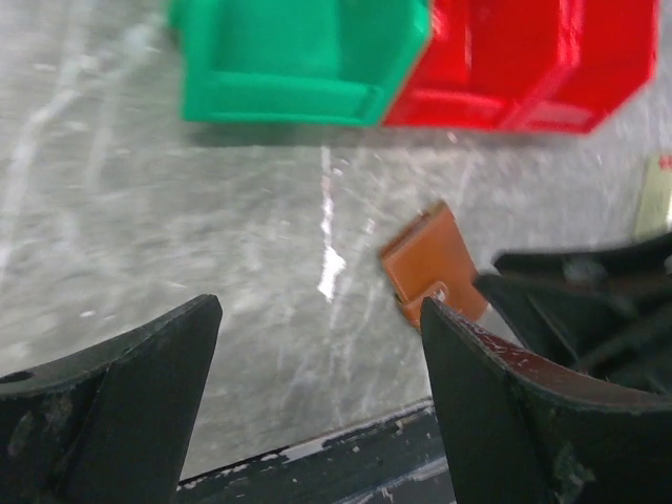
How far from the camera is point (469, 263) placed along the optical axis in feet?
1.118

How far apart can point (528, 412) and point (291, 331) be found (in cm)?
22.9

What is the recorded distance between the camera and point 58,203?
8.18 inches

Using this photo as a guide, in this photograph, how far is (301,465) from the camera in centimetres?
30.4

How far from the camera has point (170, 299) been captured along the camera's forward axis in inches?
9.53

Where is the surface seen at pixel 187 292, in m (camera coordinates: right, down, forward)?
(-0.089, 0.023, 0.246)

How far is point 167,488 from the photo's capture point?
104 millimetres

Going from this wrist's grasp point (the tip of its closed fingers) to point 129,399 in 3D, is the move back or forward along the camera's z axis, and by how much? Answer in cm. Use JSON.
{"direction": "back", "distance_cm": 6.6}

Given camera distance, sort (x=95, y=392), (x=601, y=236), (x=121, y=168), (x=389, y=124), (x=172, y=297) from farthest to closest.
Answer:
1. (x=601, y=236)
2. (x=389, y=124)
3. (x=172, y=297)
4. (x=121, y=168)
5. (x=95, y=392)

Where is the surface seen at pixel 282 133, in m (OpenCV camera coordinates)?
(-0.033, -0.077, 0.262)

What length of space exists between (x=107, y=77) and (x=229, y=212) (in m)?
0.094

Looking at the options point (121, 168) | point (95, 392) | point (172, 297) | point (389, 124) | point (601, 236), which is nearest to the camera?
point (95, 392)

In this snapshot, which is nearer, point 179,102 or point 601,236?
point 179,102

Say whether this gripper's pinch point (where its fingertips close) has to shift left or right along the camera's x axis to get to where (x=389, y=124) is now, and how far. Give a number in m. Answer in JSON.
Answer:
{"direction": "right", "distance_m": 0.033}

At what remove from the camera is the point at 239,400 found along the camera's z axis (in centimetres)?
27.3

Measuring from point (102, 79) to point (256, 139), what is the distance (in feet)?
0.283

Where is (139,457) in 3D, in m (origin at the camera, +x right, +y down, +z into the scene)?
(-0.043, 0.044, 0.089)

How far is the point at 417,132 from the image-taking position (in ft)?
1.035

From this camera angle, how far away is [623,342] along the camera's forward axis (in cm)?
21.6

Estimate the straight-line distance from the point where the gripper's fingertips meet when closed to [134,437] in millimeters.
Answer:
79

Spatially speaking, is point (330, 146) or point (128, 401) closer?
point (128, 401)

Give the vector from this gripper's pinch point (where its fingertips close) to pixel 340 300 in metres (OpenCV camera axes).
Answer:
(0.003, 0.015, 0.153)

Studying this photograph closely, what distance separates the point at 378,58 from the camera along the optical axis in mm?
235

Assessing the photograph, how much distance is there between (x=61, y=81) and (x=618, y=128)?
523 millimetres

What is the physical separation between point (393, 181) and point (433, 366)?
204 millimetres

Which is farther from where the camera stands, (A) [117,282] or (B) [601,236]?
(B) [601,236]

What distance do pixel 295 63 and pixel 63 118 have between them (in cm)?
13.5
